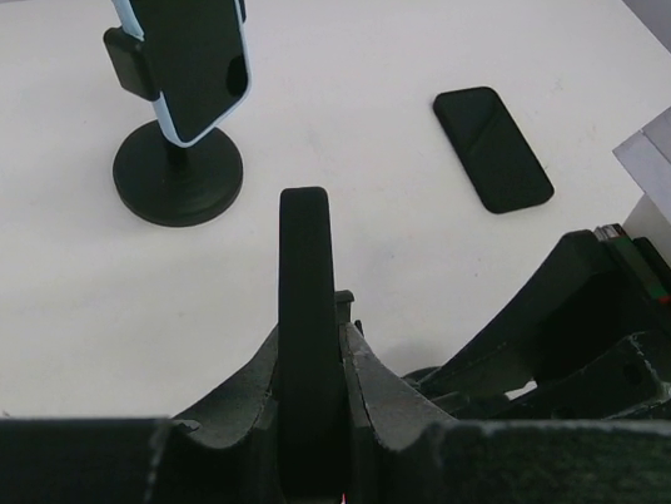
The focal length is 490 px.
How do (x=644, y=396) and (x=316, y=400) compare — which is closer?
(x=316, y=400)

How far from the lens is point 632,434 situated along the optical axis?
0.034 metres

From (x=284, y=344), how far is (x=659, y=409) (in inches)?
5.33

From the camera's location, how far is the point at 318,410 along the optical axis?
8.8 cm

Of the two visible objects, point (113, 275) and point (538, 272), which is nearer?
point (538, 272)

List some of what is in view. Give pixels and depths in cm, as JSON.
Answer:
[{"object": "black phone", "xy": [493, 149], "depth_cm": 50.8}]

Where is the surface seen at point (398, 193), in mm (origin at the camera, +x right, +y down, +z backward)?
(60, -55, -472)

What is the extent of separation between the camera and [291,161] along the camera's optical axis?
470mm

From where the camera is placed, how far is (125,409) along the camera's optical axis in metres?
0.342

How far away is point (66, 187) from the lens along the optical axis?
1.376 feet

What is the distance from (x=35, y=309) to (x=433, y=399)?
0.310 metres

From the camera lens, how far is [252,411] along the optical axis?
0.080m

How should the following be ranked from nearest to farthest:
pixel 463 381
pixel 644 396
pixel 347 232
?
pixel 644 396 → pixel 463 381 → pixel 347 232

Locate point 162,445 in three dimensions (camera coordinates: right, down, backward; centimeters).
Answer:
(-1.2, 1.4, -3.4)

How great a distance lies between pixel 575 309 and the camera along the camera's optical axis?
0.194 meters

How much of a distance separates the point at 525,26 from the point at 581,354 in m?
0.546

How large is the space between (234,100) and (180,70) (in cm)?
5.7

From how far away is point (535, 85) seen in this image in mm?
577
